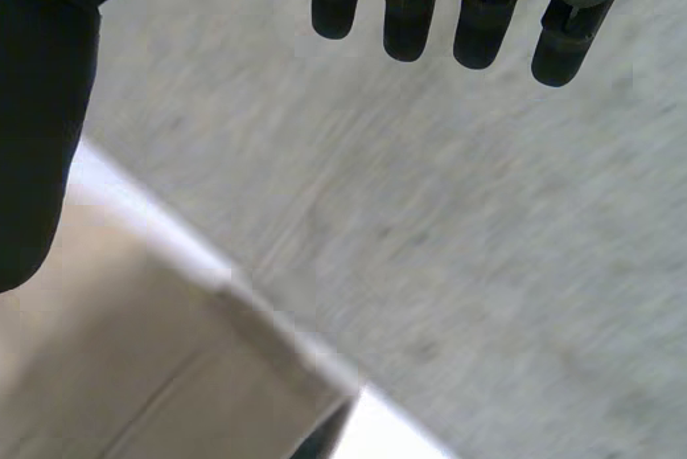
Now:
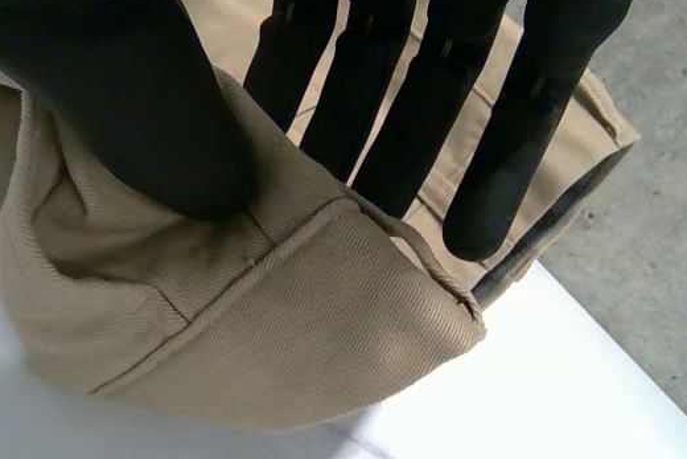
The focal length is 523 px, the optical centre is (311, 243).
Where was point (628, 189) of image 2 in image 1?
[457, 316]
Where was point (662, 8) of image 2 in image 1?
[451, 137]
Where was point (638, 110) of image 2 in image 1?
[451, 236]
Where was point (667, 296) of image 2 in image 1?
[517, 423]
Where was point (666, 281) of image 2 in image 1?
[512, 406]
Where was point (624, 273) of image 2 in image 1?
[471, 403]
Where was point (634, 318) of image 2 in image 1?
[491, 449]
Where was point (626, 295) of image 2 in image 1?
[479, 426]
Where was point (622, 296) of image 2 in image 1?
[475, 428]
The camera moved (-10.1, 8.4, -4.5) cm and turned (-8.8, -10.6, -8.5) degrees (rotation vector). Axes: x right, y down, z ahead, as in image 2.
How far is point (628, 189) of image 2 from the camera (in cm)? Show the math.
In image 1: (457, 316)
Lens distortion: small
Corrected for the turn = (457, 316) rotated by (8.8, 10.6, 8.5) degrees = (558, 267)
Shift in y = 267 - 189 = 78 px
Pixels from centre = 267 - 243 = 24 px
Depth = (focal length * move down - pixels from centre * move ahead) / shift = (523 * 8.4 - 24 * (-4.5)) / 78 = (4393.2 - (-108)) / 78 = 4501.2 / 78 = 57.7 cm
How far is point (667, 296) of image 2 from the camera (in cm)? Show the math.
In image 1: (517, 423)
Lens distortion: small
Corrected for the turn = (517, 423) rotated by (8.8, 10.6, 8.5) degrees = (600, 385)
Shift in y = 385 - 296 = 89 px
Pixels from centre = 385 - 243 = 142 px
Depth = (focal length * move down - pixels from centre * move ahead) / shift = (523 * 8.4 - 142 * (-4.5)) / 89 = (4393.2 - (-639)) / 89 = 5032.2 / 89 = 56.5 cm
